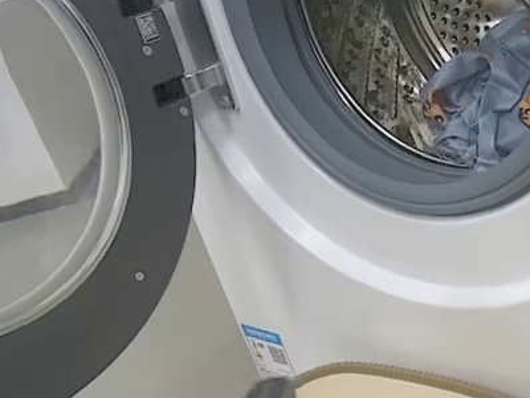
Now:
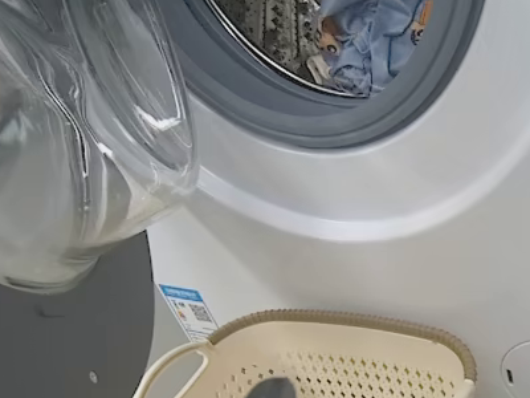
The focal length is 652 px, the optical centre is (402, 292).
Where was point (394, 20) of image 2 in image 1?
[503, 97]
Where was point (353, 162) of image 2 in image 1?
[454, 230]
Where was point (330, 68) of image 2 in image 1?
[435, 137]
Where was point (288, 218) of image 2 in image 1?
[380, 275]
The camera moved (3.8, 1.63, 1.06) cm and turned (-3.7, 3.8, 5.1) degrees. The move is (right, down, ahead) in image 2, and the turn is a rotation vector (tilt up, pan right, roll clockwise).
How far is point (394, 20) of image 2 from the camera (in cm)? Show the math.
In image 1: (503, 97)
Lens distortion: small
Corrected for the turn = (503, 97) rotated by (3.7, -3.8, -5.1) degrees = (441, 45)
Shift in x = 441 - 394 = 47 px
Pixels from centre = 441 - 402 = 39 px
Depth = (focal length * move right - pixels from centre * move ahead) / shift = (652 * 3.8 - 39 * 1.06) / 47 = (2477.6 - 41.34) / 47 = 2436.26 / 47 = 51.8 cm
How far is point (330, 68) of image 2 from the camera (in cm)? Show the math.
In image 1: (435, 137)
Lens distortion: small
Corrected for the turn = (435, 137) rotated by (3.7, -3.8, -5.1) degrees = (376, 91)
Shift in x = 376 - 330 = 46 px
Pixels from centre = 376 - 402 = -26 px
Depth = (focal length * move right - pixels from centre * move ahead) / shift = (652 * 3.8 - (-26) * 1.06) / 46 = (2477.6 - (-27.56)) / 46 = 2505.16 / 46 = 54.5 cm
